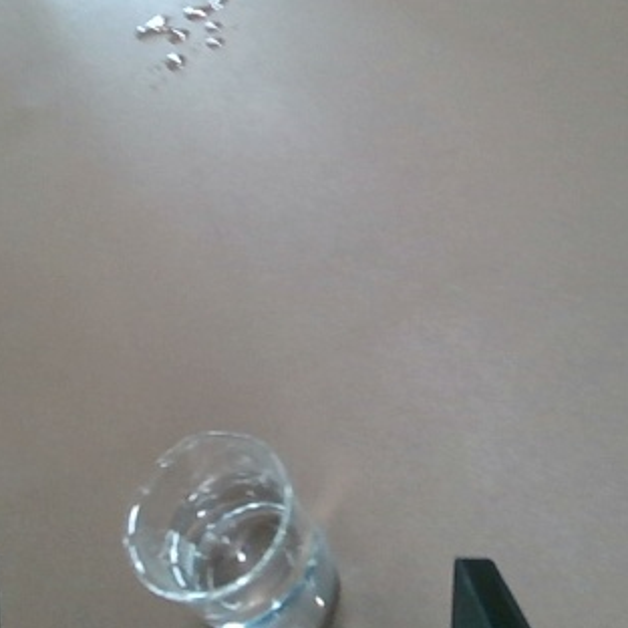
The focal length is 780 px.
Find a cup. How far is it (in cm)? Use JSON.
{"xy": [226, 546], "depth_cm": 25.1}
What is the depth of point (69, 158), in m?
0.446
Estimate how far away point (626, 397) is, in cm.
25.8
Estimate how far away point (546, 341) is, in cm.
28.0
